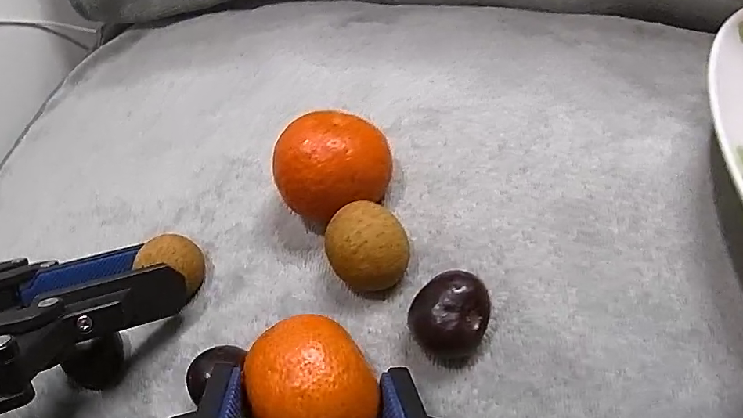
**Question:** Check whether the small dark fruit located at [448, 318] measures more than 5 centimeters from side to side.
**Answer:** no

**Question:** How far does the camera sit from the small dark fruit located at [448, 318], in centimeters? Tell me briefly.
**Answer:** The small dark fruit located at [448, 318] lies at roughly 11.8 centimeters from the camera.

